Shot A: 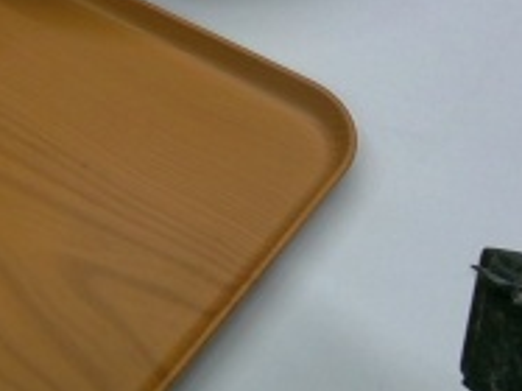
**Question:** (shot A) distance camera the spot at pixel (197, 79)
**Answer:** Around 27.4 cm

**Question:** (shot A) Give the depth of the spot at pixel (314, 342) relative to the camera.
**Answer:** Around 20.6 cm

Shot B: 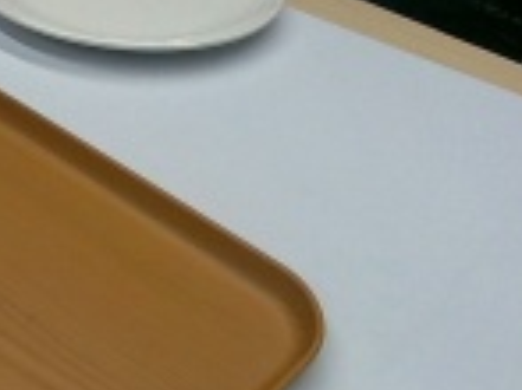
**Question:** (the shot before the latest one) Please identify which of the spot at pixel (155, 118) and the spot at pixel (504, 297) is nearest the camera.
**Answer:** The spot at pixel (504, 297)

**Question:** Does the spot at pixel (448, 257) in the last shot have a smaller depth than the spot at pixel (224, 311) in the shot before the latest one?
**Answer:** No

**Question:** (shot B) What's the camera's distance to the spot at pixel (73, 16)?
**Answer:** Around 46.8 cm

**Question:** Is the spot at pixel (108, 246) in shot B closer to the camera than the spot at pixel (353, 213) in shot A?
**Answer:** No

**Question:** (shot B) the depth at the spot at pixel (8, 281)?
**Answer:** Around 28.3 cm

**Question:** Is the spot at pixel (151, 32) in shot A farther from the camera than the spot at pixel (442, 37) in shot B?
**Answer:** No

